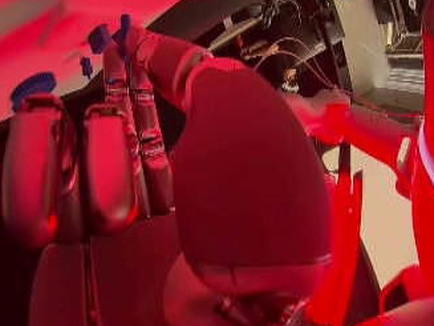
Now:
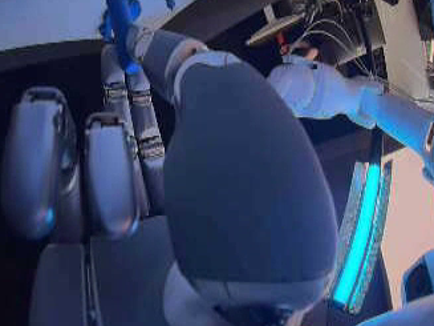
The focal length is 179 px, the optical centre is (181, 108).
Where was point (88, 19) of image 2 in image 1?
out of view
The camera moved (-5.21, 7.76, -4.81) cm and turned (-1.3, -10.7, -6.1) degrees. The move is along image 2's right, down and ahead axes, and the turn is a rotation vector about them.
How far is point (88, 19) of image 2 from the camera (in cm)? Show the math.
Match in image 1: out of view, so can't triangulate
Estimated depth: about 23.2 cm
